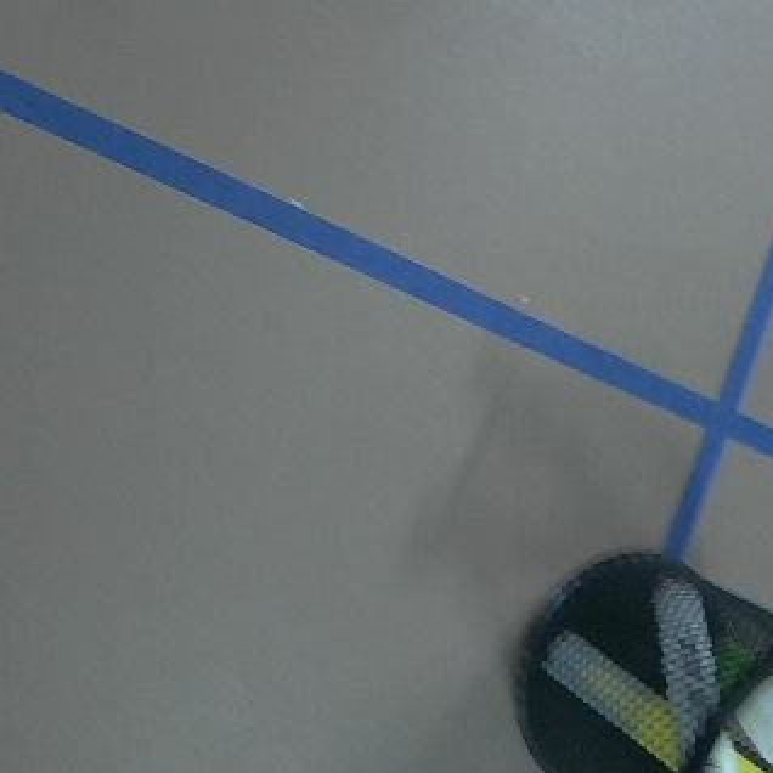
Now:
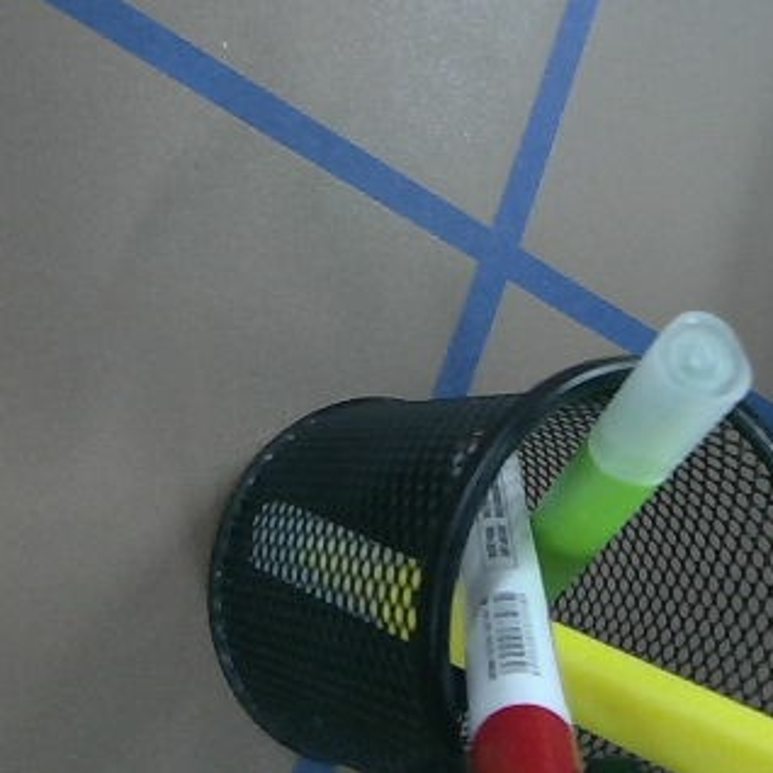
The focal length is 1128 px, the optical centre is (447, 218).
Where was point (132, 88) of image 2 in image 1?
[462, 345]
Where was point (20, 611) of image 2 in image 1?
[404, 710]
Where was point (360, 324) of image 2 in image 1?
[619, 491]
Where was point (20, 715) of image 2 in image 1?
out of view
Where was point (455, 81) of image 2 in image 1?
[692, 289]
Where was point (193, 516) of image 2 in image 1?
[507, 640]
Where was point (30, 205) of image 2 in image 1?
[399, 442]
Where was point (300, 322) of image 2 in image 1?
[576, 495]
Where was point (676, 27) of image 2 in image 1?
out of view
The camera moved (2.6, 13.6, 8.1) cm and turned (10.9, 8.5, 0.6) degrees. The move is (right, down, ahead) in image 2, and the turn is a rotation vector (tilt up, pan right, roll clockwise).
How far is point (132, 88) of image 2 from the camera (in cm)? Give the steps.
Same point in image 1: (462, 345)
Lens distortion: small
With the camera's turn undone = (462, 345) rotated by (-10.9, -8.5, -0.6) degrees = (293, 573)
Parallax in y = 573 - 88 = 485 px
Pixels from centre = 573 - 218 = 355 px
Depth = (focal length × move down - pixels from centre × move ahead) / parallax = (1128 × 13.6 - 355 × 8.1) / 485 = (15340.8 - 2875.5) / 485 = 12465.3 / 485 = 25.7 cm
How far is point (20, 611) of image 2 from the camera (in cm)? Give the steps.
Same point in image 1: (404, 710)
Lens distortion: small
With the camera's turn undone = (404, 710) rotated by (-10.9, -8.5, -0.6) degrees = (226, 1006)
Parallax in y = 1006 - 611 = 395 px
Pixels from centre = 1006 - 218 = 788 px
Depth = (focal length × move down - pixels from centre × move ahead) / parallax = (1128 × 13.6 - 788 × 8.1) / 395 = (15340.8 - 6382.8) / 395 = 8958 / 395 = 22.7 cm
